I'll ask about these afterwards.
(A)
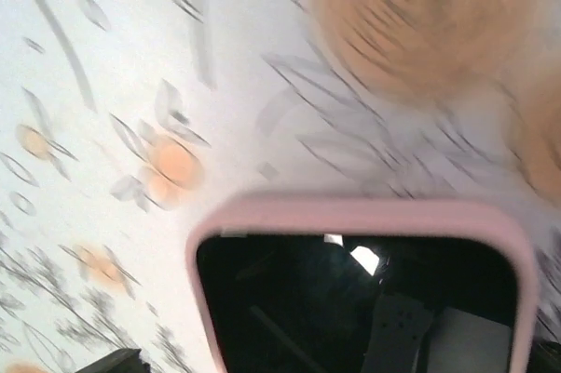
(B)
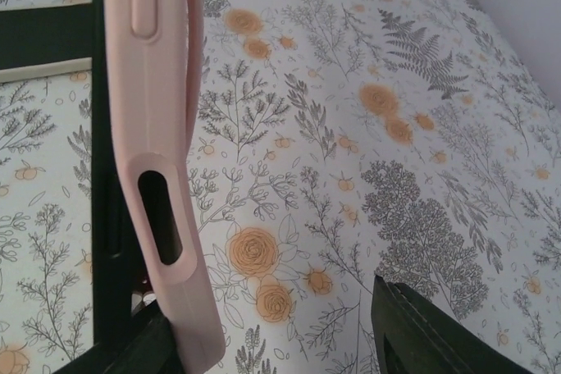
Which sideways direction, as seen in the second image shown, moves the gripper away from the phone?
Right.
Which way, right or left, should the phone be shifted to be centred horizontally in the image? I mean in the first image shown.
Left.
